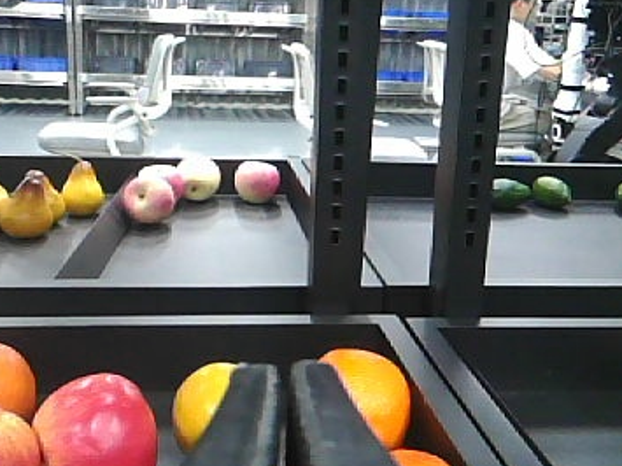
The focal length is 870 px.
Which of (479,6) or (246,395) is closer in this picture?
(246,395)

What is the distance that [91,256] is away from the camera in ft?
3.830

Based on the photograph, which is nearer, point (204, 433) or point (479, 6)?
point (204, 433)

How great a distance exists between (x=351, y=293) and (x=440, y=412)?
212 millimetres

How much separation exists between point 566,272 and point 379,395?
0.673m

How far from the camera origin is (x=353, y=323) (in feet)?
2.899

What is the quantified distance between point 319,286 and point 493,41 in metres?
0.284

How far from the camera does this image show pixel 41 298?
950mm

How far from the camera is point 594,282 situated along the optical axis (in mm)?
1050

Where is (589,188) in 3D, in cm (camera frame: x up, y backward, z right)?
(9.2, -182.1, 57.7)

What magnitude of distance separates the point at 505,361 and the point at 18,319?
1.618 feet

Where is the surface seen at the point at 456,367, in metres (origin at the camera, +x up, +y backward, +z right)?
(-0.119, -0.775, 0.129)

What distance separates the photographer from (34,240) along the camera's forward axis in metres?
1.353

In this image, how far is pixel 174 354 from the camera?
34.06 inches

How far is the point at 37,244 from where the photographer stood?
1.325 m

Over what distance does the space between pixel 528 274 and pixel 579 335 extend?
1.189 ft

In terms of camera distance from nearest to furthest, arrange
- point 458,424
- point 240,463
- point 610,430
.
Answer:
point 240,463 → point 458,424 → point 610,430

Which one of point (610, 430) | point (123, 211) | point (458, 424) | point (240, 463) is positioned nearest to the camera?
point (240, 463)

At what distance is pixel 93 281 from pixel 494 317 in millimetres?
461

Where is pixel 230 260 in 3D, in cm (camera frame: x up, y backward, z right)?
(-4.2, -130.7, -12.0)

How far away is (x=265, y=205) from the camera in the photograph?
5.474 feet

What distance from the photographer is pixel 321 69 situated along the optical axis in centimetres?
76.6

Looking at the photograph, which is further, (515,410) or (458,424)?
(515,410)
